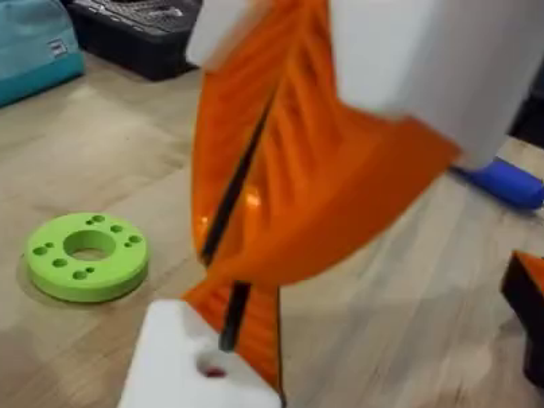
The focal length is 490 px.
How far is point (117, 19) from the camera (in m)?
0.68
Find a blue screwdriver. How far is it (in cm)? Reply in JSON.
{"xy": [504, 181], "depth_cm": 63.5}
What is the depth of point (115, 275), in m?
0.36
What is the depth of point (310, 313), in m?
0.40
